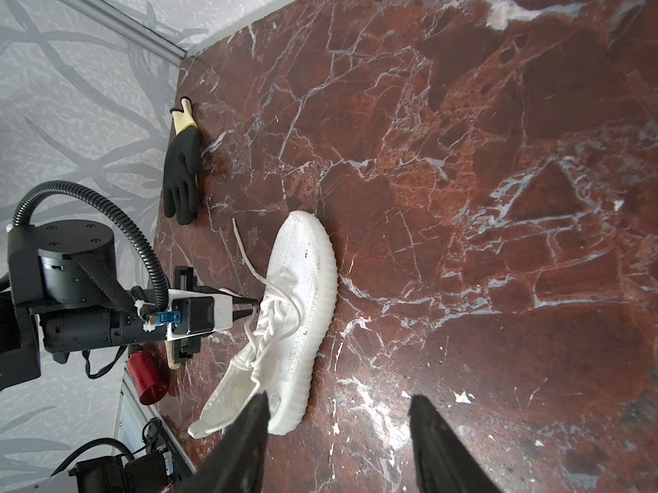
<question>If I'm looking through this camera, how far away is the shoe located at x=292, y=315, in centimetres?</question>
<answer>30.4</answer>
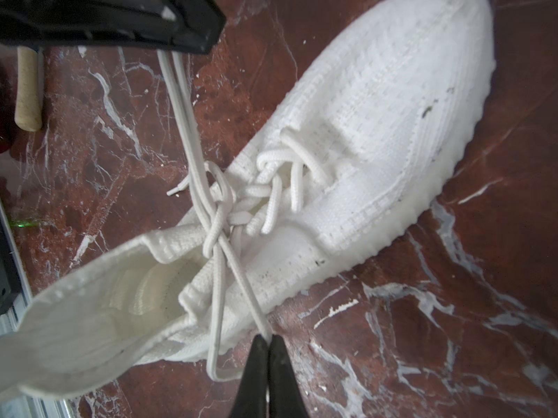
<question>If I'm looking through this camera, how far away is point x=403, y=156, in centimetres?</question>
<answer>10.6</answer>
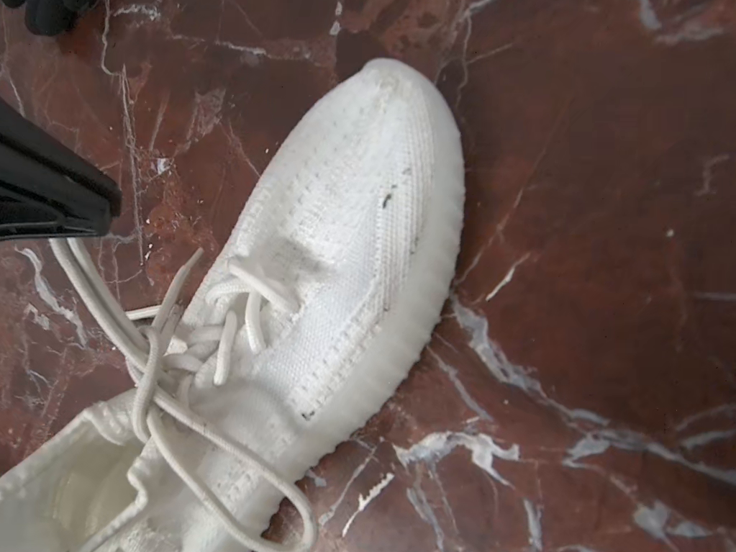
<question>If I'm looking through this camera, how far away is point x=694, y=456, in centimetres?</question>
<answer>16.2</answer>
